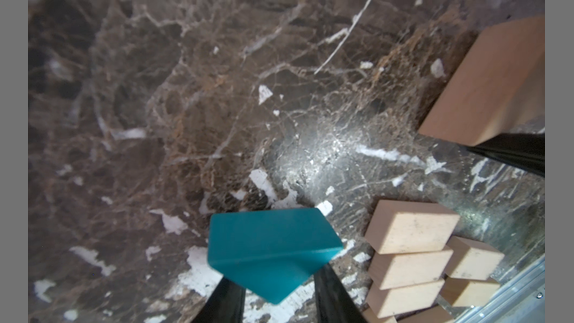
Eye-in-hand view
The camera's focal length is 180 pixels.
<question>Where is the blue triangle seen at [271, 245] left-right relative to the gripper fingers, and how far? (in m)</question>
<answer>left 0.004 m</answer>
